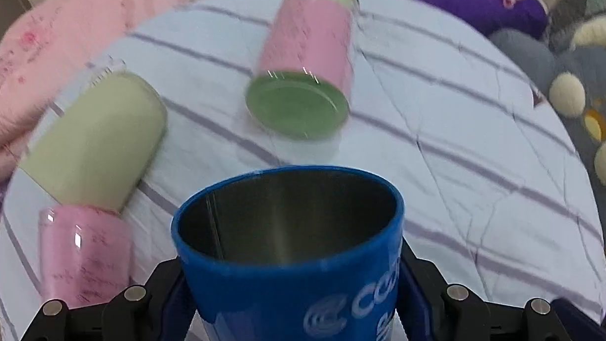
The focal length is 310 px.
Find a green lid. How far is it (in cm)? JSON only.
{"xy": [296, 104], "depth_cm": 18.4}
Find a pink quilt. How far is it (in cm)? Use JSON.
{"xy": [51, 42], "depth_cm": 69.9}
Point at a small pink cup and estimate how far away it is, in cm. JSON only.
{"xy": [84, 243], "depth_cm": 13.0}
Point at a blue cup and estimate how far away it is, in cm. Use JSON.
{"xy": [282, 291], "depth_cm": 6.0}
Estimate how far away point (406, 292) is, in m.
0.082
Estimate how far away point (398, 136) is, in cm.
20.8
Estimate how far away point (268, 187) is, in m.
0.098
